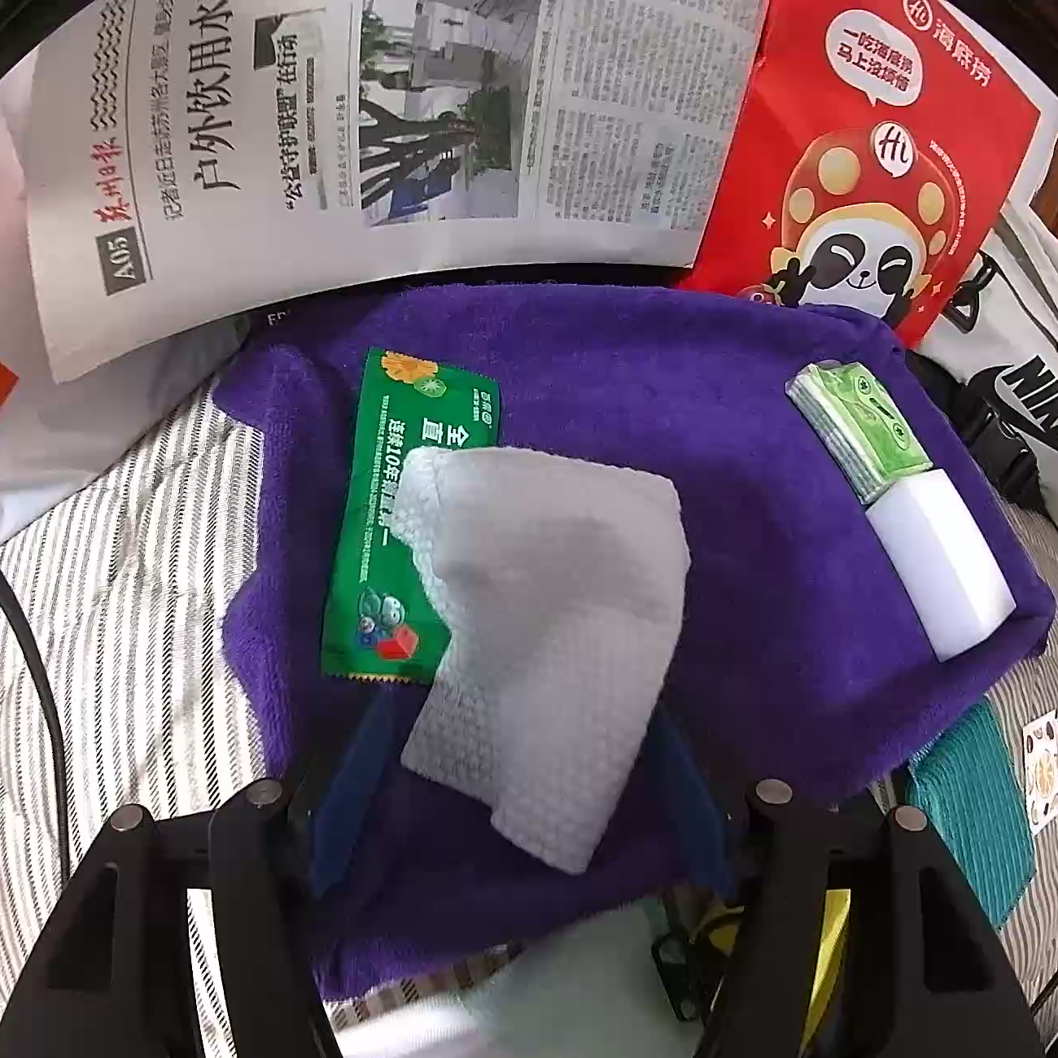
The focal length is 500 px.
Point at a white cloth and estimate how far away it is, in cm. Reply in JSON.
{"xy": [551, 563], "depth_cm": 11.1}
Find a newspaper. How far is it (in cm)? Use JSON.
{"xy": [596, 163], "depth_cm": 14.6}
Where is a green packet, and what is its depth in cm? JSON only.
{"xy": [845, 402], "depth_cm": 19.2}
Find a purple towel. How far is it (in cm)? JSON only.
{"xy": [804, 674], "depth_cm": 15.1}
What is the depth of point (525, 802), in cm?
9.8
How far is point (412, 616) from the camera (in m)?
0.137
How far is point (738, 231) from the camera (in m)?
0.184
